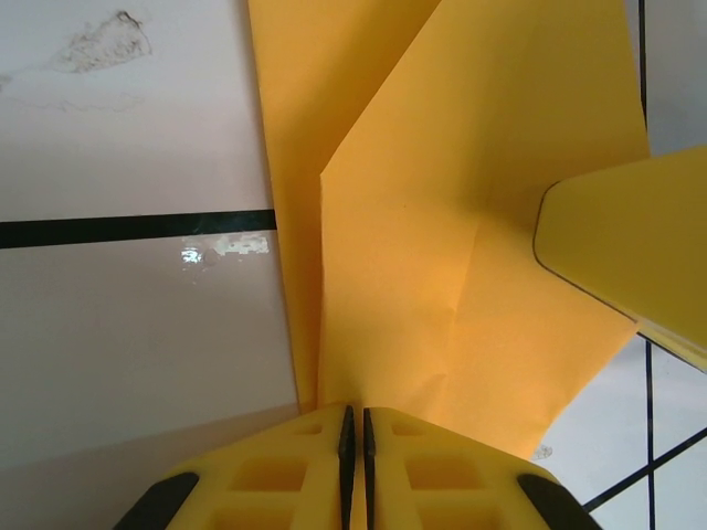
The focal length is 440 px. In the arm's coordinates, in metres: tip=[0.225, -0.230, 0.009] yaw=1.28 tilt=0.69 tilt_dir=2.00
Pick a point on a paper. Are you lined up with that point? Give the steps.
Paper: at (438, 140)
Where the gripper would land, going straight down: (354, 424)
Gap right in the image: about 0.021 m
Gap up in the image: about 0.064 m
Image right, in the arm's axes = (cos(yaw), sin(yaw)) = (cos(1.28), sin(1.28)) = (0.287, 0.958)
Image up, in the arm's axes = (-sin(yaw), cos(yaw)) = (-0.958, 0.287)
Move = gap right * image right + gap up * image up = 0.021 * (0.287, 0.958) + 0.064 * (-0.958, 0.287) = (-0.055, 0.038) m
Goal = tip + move = (0.225, -0.230) + (-0.055, 0.038) = (0.170, -0.192) m
Distance to move = sqrt((-0.055)^2 + 0.038^2) = 0.067 m
Lined up (within 0.02 m)? 0.067 >= 0.02, so no
